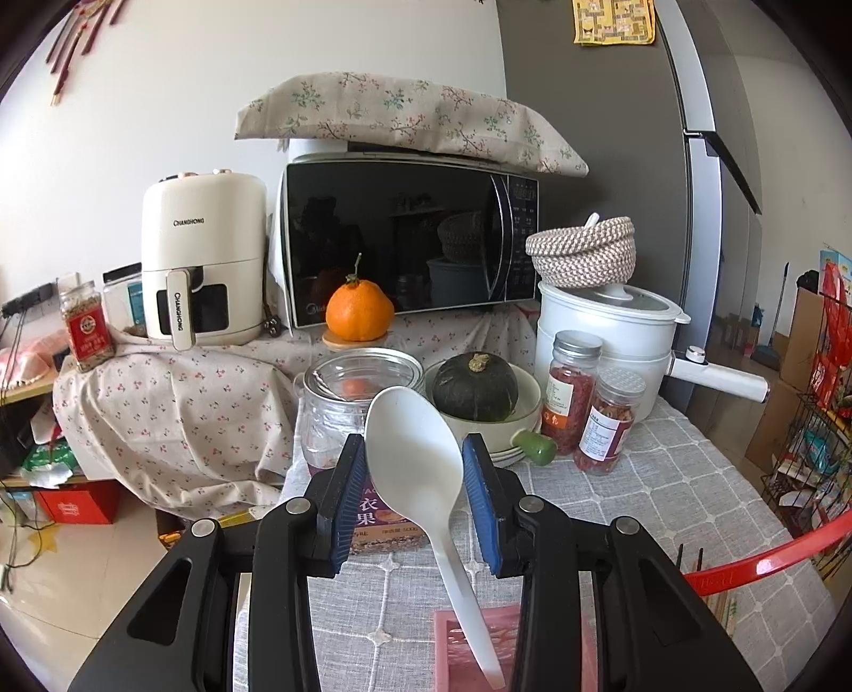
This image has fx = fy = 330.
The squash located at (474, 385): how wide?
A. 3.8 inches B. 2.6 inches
A
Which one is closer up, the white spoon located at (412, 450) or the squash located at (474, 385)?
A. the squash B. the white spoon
B
